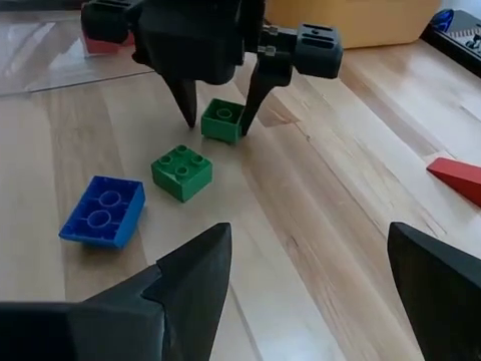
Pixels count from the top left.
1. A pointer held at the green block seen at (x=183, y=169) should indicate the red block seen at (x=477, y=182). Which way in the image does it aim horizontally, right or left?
Right
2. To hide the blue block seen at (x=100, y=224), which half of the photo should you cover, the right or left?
Left
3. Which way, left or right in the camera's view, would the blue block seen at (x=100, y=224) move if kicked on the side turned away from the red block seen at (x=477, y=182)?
Right
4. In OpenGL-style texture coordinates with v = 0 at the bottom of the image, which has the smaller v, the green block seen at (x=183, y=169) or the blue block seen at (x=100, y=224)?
The blue block
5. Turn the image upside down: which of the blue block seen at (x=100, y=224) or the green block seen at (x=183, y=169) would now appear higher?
The blue block
